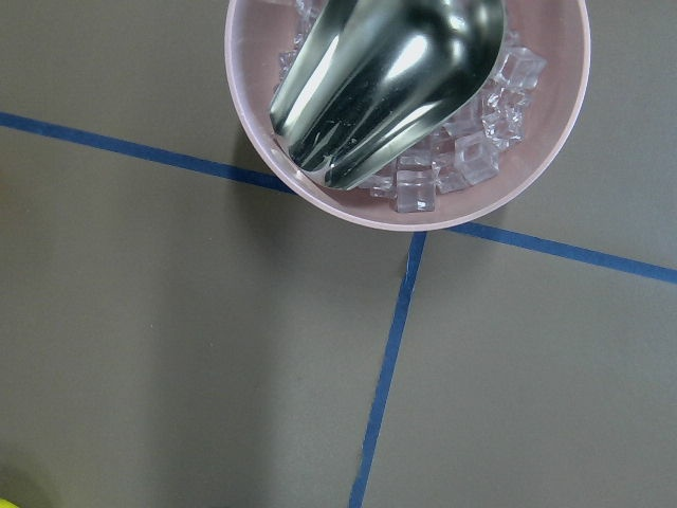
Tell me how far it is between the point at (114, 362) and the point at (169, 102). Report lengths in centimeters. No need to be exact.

Estimated: 20 cm.

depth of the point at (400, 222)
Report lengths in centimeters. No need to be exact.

Close to 28 cm.

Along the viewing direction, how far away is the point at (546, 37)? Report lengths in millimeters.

It's about 301 mm away.

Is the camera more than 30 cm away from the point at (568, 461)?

Yes.

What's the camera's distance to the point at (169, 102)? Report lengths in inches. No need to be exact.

Maybe 14 in.

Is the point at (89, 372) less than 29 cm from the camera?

No.

